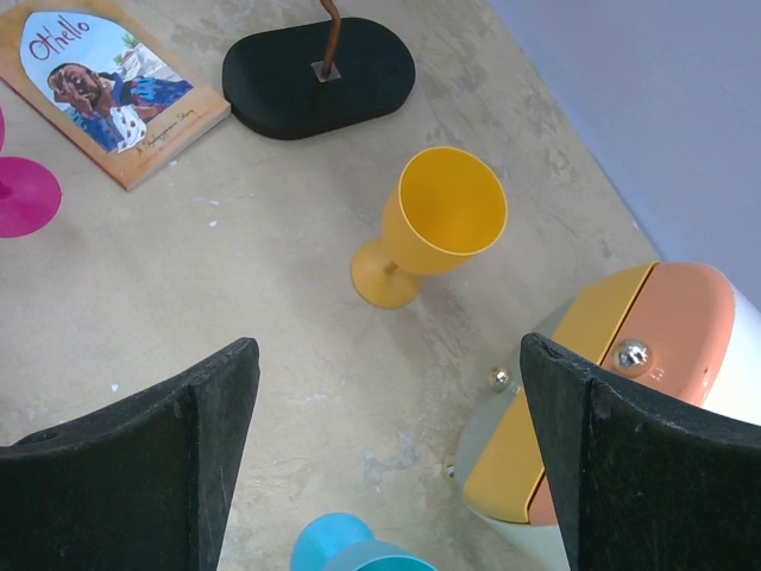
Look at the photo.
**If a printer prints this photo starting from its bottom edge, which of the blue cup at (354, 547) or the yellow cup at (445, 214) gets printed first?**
the blue cup

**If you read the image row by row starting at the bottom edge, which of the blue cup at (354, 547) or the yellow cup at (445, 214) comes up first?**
the blue cup

